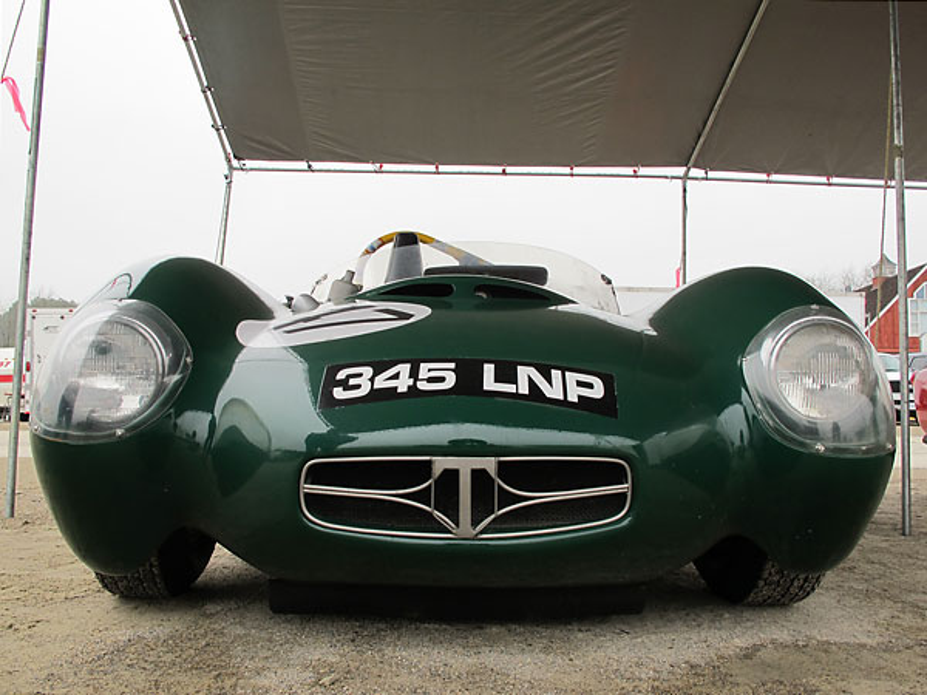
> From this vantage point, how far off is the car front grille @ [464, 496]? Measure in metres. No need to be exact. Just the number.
1.9
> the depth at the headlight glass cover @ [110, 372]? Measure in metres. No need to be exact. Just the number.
2.0
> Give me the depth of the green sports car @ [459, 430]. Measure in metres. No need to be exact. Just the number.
1.9
